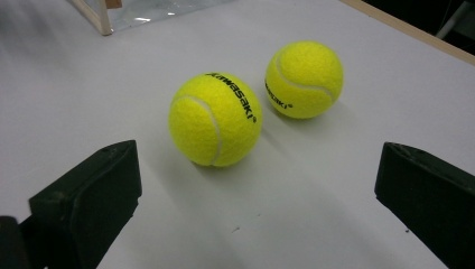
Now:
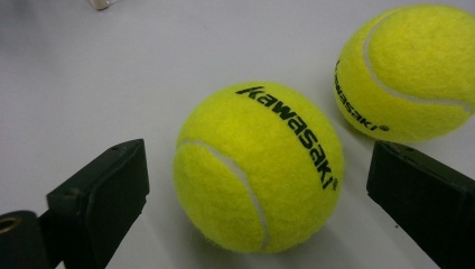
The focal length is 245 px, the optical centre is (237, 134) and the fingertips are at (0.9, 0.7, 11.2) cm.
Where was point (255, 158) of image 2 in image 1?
[214, 99]
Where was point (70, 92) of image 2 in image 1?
[84, 88]
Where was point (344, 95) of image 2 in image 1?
[269, 89]
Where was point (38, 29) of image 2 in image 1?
[58, 46]
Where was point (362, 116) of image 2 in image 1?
[278, 99]
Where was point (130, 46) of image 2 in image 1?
[129, 60]
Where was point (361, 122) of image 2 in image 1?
[279, 104]
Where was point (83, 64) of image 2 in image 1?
[94, 70]
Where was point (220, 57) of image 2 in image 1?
[192, 69]
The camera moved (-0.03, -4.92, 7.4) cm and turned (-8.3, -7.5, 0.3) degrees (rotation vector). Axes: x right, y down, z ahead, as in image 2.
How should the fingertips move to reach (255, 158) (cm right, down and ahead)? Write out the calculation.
Same point in image 1: (214, 99)
Lens distortion: small
Corrected for the turn = (214, 99) rotated by (8.3, 7.5, -0.3) degrees = (246, 62)
Disparity in y = 62 − 158 = -96 px
Pixels from centre = 62 − 134 = -72 px
Depth = (focal length × move down − pixels from centre × move ahead) / disparity = (245 × (-4.92) − (-72) × 7.4) / (-96) = (-1205.4 − (-532.8)) / (-96) = -672.6 / (-96) = 7.0 cm
Right of the camera = (x − centre x) × depth / focal length = (255 − 237) × 7.0 / 245 = 0.5 cm
Down from the camera = (y − centre y) × depth / focal length = (158 − 134) × 7.0 / 245 = 0.7 cm
From the fingertips = (right, down, depth) − fingertips = (0.5, 0.7, 7.0) − (0.9, 0.7, 11.2) = (-0.4, 0.0, -4.2) cm
Between the fingers? maybe
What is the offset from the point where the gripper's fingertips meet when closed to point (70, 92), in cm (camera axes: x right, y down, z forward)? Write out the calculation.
Same point in image 1: (84, 88)
Lens distortion: small
Corrected for the turn = (84, 88) rotated by (8.3, 7.5, -0.3) degrees = (121, 55)
Disparity in x = 121 − 70 = 51 px
Pixels from centre = 121 − 237 = -116 px
Depth = (focal length × move right − pixels from centre × move ahead) / disparity = (245 × (-0.03) − (-116) × 7.4) / 51 = (-7.35 − (-858.4)) / 51 = 851.05 / 51 = 16.7 cm
Right of the camera = (x − centre x) × depth / focal length = (70 − 237) × 16.7 / 245 = -11.4 cm
Down from the camera = (y − centre y) × depth / focal length = (92 − 134) × 16.7 / 245 = -2.9 cm
From the fingertips = (right, down, depth) − fingertips = (-11.4, -2.9, 16.7) − (0.9, 0.7, 11.2) = (-12.3, -3.6, 5.5) cm
Between the fingers? no
